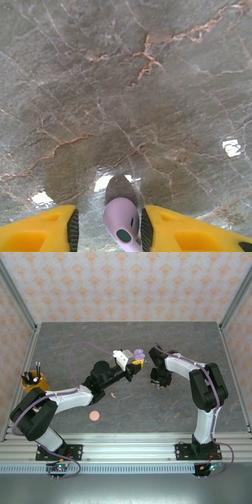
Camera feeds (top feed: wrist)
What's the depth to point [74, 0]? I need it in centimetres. 6.7 cm.
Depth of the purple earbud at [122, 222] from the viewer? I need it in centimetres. 8.6 cm.
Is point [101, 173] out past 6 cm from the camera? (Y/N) Y.
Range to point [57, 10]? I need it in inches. 2.7 in.
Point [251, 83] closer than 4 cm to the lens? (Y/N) N.
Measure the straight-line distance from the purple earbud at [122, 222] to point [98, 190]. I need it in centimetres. 1.5 cm.
